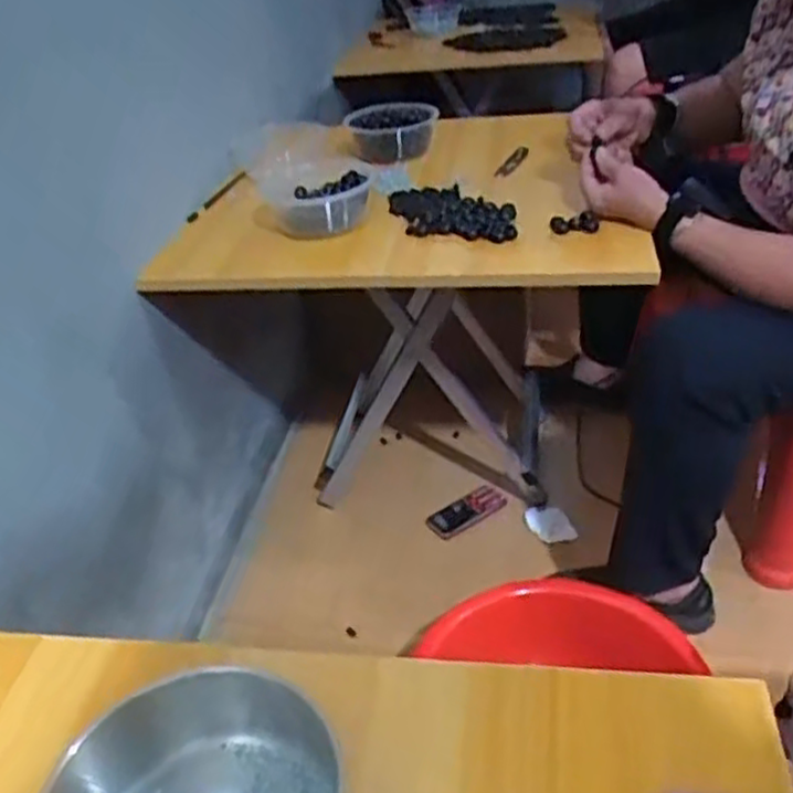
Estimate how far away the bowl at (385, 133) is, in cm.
121.3
